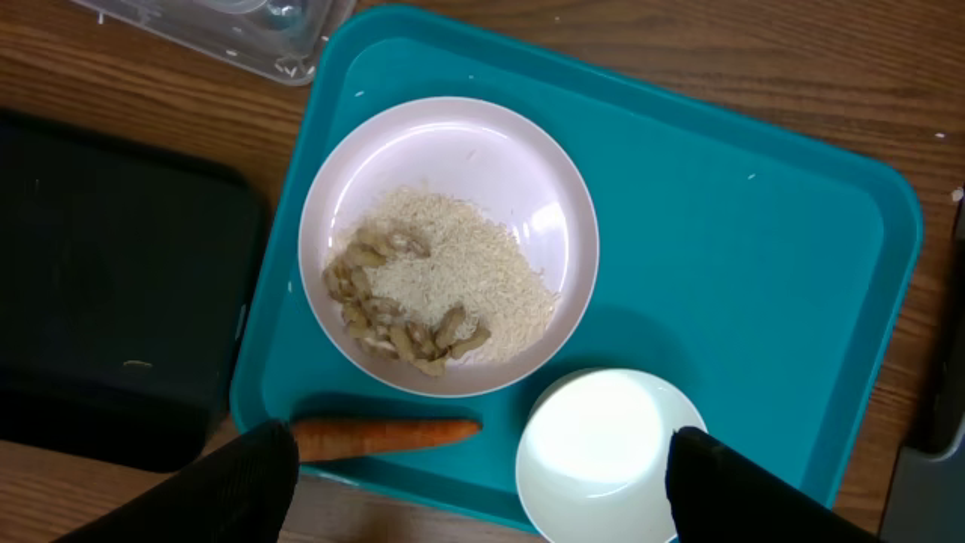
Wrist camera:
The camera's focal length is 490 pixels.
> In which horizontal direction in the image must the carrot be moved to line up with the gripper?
right
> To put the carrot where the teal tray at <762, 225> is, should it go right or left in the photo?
right
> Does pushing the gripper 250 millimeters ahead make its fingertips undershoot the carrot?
No
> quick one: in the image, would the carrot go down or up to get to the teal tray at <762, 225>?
up
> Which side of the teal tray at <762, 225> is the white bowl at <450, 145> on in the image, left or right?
left
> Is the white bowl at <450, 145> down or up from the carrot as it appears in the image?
up
